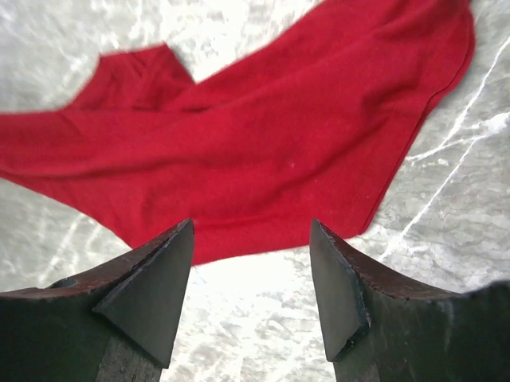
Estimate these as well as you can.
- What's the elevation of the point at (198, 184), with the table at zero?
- 0.9 in
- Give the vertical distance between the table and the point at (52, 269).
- 0.0 in
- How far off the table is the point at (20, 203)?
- 0.0 in
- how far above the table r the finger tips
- 6.5 in
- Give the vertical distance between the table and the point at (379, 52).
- 0.7 in
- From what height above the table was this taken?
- 12.2 in
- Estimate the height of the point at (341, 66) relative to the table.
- 0.8 in
